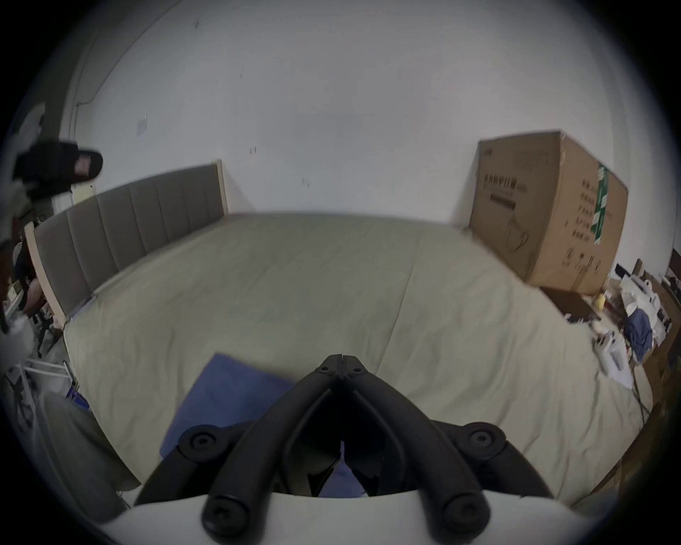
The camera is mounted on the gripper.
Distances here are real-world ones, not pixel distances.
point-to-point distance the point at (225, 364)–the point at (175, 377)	0.091m
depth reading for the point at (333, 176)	0.991m
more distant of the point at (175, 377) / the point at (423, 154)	The point at (423, 154)
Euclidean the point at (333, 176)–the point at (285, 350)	0.944m
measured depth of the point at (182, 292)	0.399m
